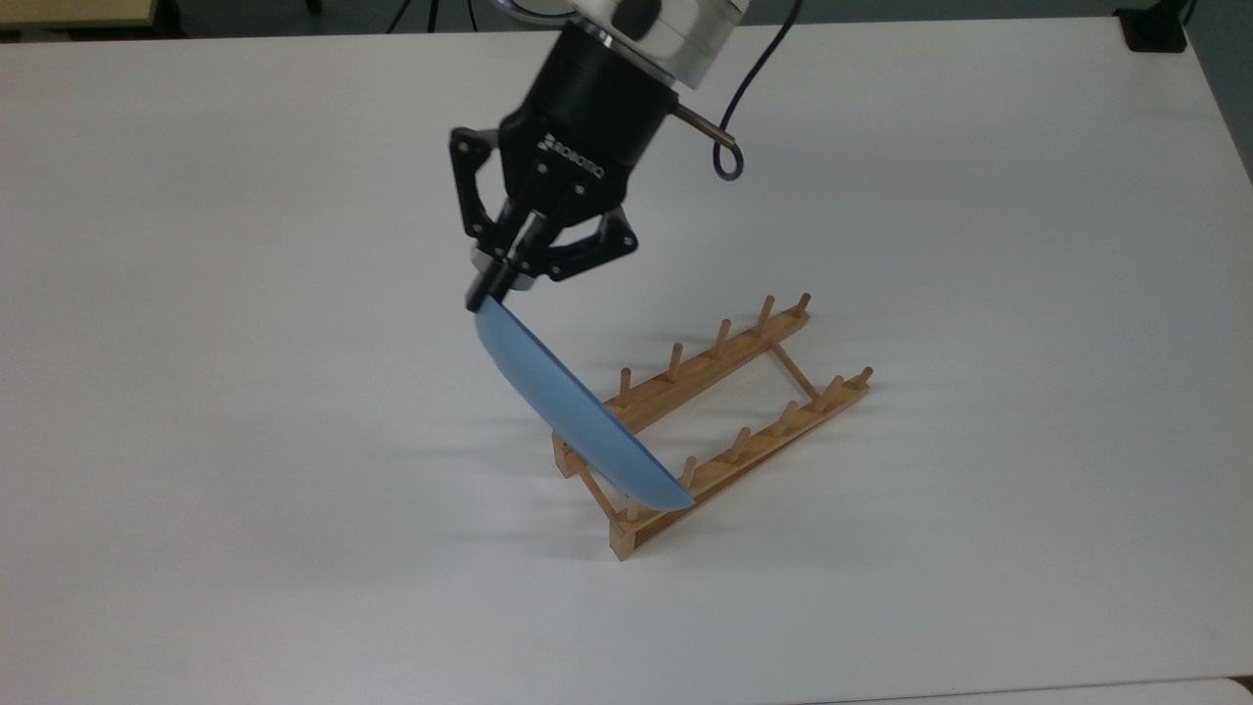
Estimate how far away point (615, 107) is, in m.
0.470
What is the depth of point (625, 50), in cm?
46.6
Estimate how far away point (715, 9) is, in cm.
45.4
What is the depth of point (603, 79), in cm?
46.4
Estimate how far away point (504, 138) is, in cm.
49.3
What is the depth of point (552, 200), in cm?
51.2
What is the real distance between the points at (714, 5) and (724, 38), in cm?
2.9
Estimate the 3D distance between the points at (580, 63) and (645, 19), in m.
0.050
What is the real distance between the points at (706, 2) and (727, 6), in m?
0.015
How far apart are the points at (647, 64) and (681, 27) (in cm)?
3.0
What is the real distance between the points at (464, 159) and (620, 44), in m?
0.107
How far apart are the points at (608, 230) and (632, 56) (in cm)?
10.4
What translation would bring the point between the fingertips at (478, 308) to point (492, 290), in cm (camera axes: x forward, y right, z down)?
-0.3, 1.0, -1.1
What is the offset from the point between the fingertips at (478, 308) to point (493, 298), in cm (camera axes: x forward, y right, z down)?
-1.0, 1.1, -0.6
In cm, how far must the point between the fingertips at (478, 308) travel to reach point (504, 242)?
5.1
